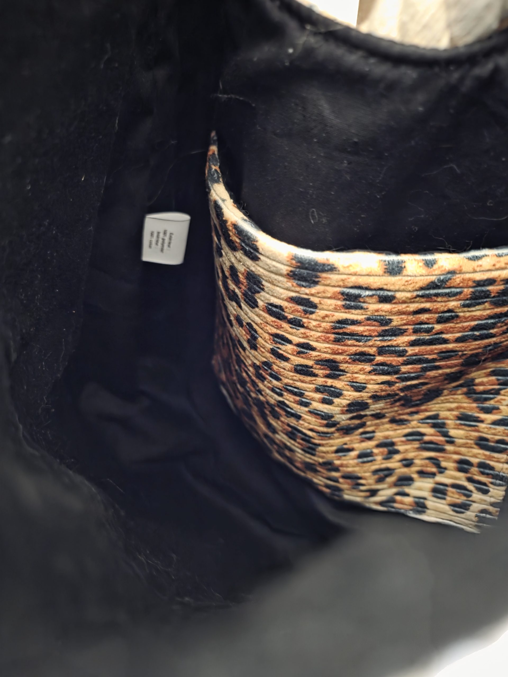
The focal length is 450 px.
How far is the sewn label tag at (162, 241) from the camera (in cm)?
24.5
